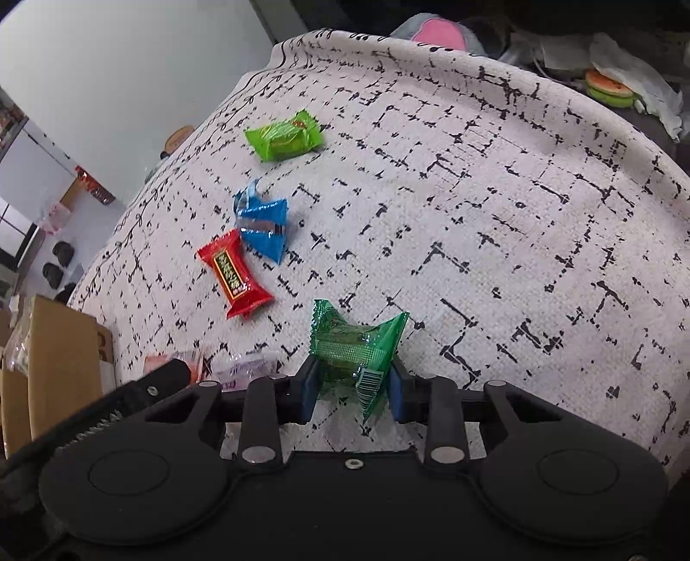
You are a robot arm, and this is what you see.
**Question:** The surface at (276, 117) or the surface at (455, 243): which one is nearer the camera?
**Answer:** the surface at (455, 243)

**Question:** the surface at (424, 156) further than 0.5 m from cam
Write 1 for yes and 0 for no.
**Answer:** 0

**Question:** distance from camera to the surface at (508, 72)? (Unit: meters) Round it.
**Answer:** 0.16 m

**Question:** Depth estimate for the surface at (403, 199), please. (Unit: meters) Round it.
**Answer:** 0.19 m

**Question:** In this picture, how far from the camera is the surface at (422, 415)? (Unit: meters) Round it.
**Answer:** 0.09 m

